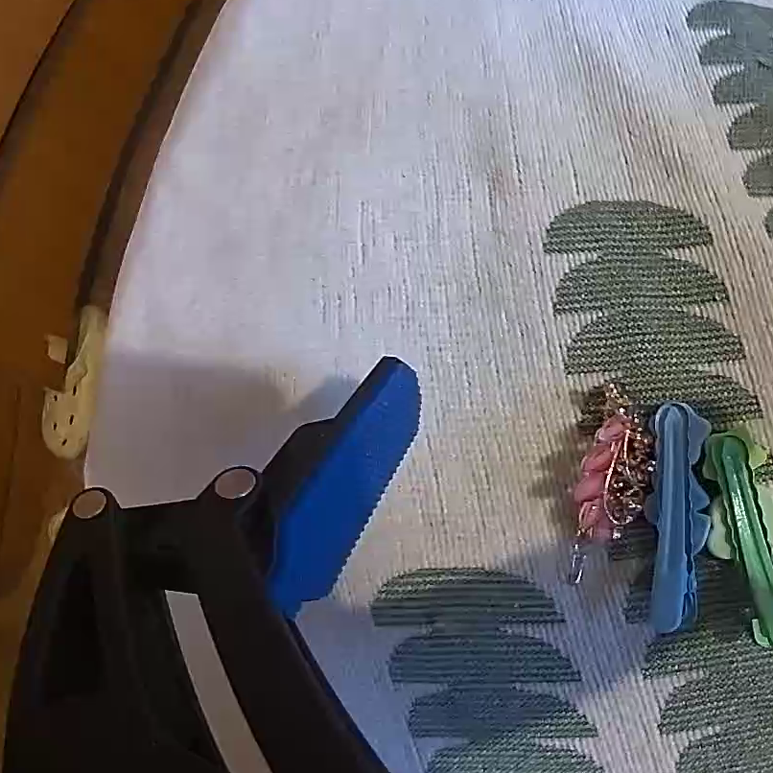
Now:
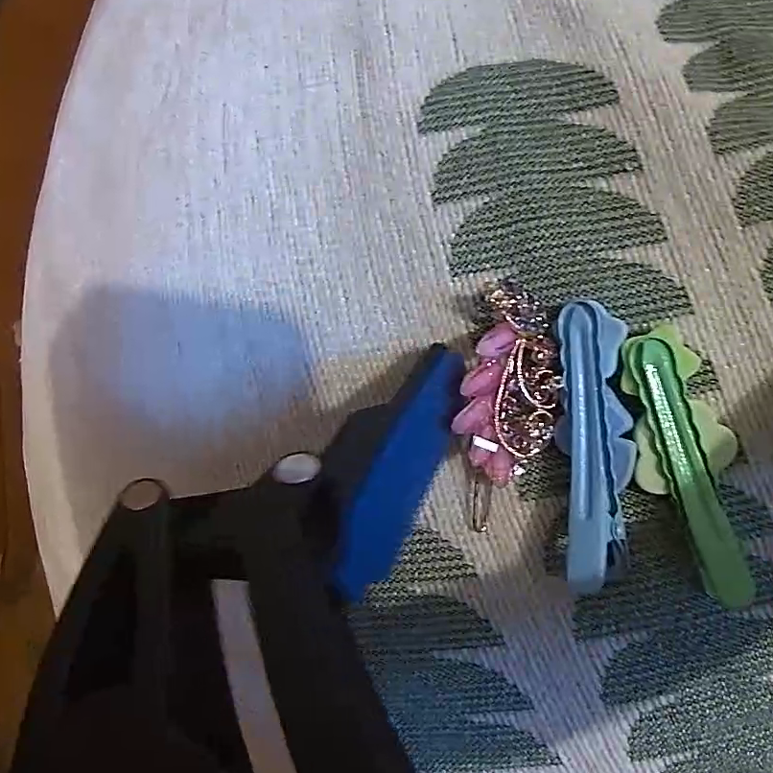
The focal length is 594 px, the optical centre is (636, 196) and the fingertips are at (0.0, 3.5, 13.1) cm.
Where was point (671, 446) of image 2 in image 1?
[739, 520]
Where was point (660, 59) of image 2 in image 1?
[746, 210]
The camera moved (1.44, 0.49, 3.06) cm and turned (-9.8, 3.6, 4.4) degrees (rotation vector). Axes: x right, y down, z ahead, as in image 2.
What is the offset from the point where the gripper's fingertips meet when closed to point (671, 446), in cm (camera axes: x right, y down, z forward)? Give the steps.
Match in image 1: (739, 520)
Lens distortion: too large to triangulate
Depth ≈ 10.5 cm
Right of the camera ≈ 0.7 cm
Down from the camera ≈ 4.7 cm
From the fingertips = (right, down, depth) - fingertips = (0.7, 4.7, 10.5) - (0.0, 3.5, 13.1) = (0.7, 1.2, -2.6) cm
If I closed now, would that point be between the fingertips? maybe
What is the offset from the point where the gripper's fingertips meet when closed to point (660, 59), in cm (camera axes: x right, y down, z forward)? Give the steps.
Match in image 1: (746, 210)
Lens distortion: small
With the camera's turn undone = (746, 210) rotated by (9.8, -3.6, -4.4) degrees = (706, 101)
Shift in x = 706 - 660 = 46 px
Pixels from centre = 706 - 636 = 70 px
Depth = (focal length · move right - pixels from centre · move ahead) / shift = (594 · 1.44 - 70 · 3.06) / 46 = (855.36 - 214.2) / 46 = 641.16 / 46 = 13.9 cm
Right of the camera = (x - centre x) · depth / focal length = (660 - 636) · 13.9 / 594 = 0.6 cm
Down from the camera = (y - centre y) · depth / focal length = (59 - 196) · 13.9 / 594 = -3.2 cm
From the fingertips = (right, down, depth) - fingertips = (0.6, -3.2, 13.9) - (0.0, 3.5, 13.1) = (0.6, -6.7, 0.8) cm
If I closed now, would that point be between the fingertips? no
